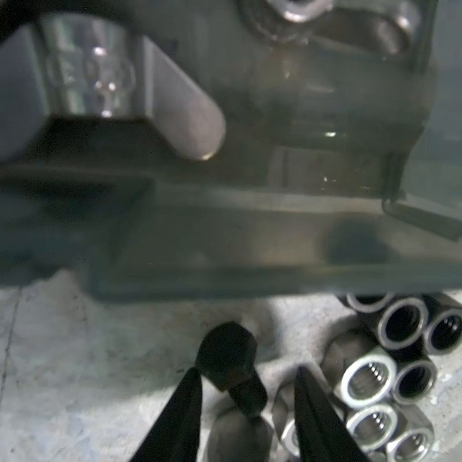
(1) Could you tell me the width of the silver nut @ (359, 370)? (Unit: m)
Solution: 0.028 meters
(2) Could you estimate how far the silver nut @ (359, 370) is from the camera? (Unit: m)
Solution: 0.104 meters
